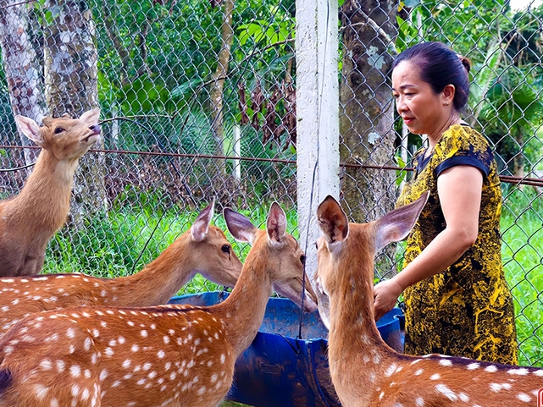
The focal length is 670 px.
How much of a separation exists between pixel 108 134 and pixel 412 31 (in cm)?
386

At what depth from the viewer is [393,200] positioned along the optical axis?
3.80m

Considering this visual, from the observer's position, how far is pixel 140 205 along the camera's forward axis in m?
5.61

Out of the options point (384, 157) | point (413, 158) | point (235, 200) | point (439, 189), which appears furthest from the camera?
point (235, 200)

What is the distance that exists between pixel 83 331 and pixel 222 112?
2240 mm

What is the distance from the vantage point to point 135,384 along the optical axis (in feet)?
8.90

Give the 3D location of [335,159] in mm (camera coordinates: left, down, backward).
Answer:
(-320, -219, -3336)

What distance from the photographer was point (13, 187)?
6584mm

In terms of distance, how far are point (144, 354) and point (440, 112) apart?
5.06 feet

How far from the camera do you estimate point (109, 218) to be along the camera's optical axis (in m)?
5.83

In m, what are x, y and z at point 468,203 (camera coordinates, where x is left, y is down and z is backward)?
(-0.70, 0.00, -2.39)

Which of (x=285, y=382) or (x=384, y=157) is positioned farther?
(x=384, y=157)

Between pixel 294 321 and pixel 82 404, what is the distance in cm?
163

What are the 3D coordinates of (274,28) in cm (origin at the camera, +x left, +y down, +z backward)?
(-2, -110, -421)

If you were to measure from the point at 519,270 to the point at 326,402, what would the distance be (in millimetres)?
3363

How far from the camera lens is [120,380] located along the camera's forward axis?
8.77ft

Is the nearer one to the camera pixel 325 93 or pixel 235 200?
pixel 325 93

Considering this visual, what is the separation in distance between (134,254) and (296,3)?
3042 mm

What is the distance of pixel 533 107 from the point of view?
11.5m

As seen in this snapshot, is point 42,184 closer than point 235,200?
Yes

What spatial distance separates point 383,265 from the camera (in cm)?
388

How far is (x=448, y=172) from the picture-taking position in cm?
246

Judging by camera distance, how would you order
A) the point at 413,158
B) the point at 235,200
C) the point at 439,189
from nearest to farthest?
the point at 439,189 < the point at 413,158 < the point at 235,200
